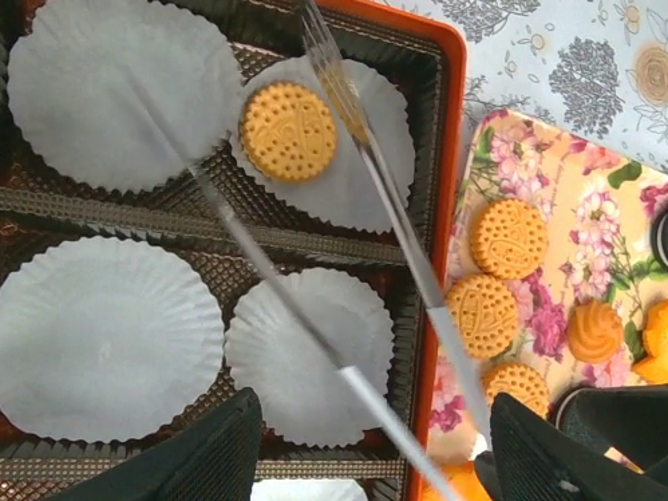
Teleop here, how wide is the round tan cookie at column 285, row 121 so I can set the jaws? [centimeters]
about 4.6cm

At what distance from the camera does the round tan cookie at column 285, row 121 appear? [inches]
about 11.1in

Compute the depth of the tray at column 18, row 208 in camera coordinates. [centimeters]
about 23.4cm

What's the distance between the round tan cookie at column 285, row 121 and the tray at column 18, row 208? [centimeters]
about 12.4cm

